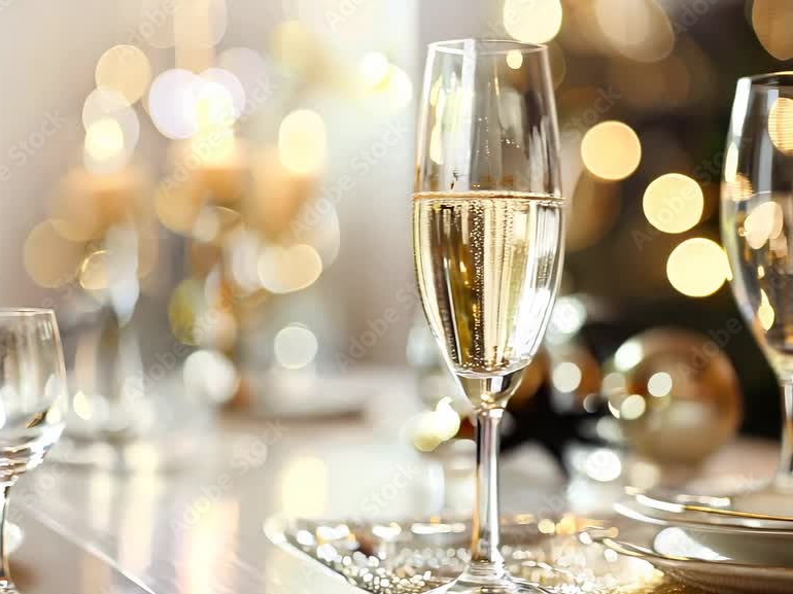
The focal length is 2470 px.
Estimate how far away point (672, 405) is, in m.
1.413
